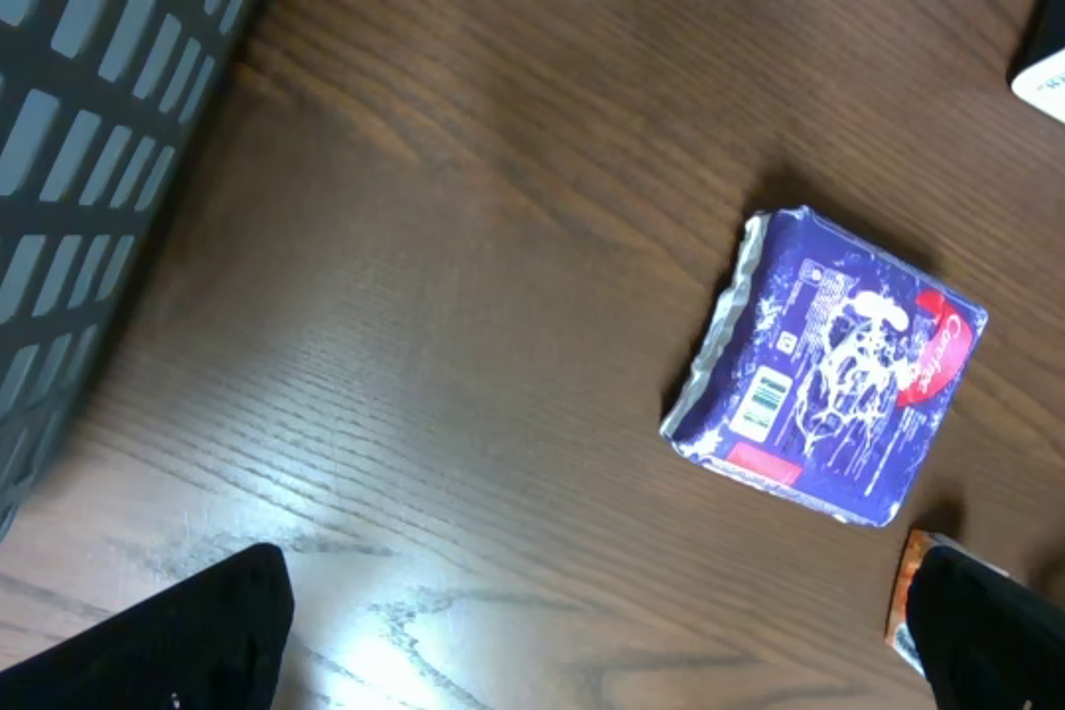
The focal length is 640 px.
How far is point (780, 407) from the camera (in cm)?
29.9
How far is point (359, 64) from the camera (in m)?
0.29
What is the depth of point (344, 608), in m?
0.32
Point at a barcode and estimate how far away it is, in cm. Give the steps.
Pixel: (760, 407)
Opposite edges: (746, 435), (777, 373)
Apparent span = √((777 − 746)² + (435 − 373)²) = 69 px
True span ≈ 3.2 cm
Distance = focal length × true span / apparent span = 640 × 3.2 / 69 = 29.7 cm
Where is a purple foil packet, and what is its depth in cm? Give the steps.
Pixel: (843, 336)
Opposite edges: (768, 489), (877, 248)
Apparent span = √((877 − 768)² + (489 − 248)²) = 265 px
True span ≈ 12.5 cm
Distance = focal length × true span / apparent span = 640 × 12.5 / 265 = 30.2 cm
